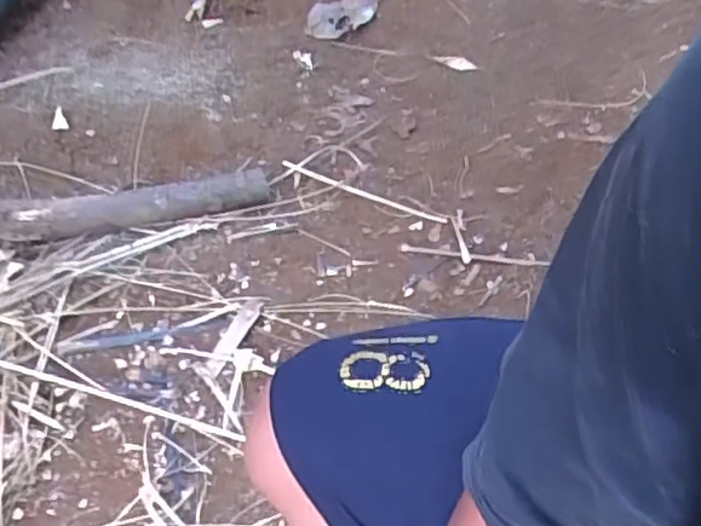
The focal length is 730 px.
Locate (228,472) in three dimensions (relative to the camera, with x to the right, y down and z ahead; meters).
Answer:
(-0.137, 0.235, 0.815)

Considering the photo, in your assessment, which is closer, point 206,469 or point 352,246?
point 206,469

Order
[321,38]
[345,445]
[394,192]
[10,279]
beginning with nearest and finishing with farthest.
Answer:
[345,445] → [10,279] → [394,192] → [321,38]

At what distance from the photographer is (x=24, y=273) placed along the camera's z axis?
969 millimetres

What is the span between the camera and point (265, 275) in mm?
962

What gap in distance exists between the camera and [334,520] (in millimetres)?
458

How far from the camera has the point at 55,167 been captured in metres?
1.079

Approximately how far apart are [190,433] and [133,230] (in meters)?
0.293

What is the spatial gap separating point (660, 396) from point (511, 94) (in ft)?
3.063

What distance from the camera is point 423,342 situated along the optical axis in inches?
19.00

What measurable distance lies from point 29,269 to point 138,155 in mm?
227

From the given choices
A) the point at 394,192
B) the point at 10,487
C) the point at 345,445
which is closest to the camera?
the point at 345,445

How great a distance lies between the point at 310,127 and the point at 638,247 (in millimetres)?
929

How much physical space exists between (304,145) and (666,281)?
92.0cm

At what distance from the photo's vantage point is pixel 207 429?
84.3 cm

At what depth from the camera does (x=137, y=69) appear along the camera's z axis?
118.6cm

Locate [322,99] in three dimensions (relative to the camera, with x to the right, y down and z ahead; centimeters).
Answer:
(-4.3, -25.5, 114.7)

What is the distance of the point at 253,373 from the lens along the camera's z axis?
869mm

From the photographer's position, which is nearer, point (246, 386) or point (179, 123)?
point (246, 386)

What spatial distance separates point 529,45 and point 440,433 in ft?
2.836

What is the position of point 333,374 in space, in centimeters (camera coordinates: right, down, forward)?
(-1.1, 7.5, 48.7)

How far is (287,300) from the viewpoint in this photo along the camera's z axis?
92.9 centimetres

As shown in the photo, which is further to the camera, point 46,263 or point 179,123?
point 179,123
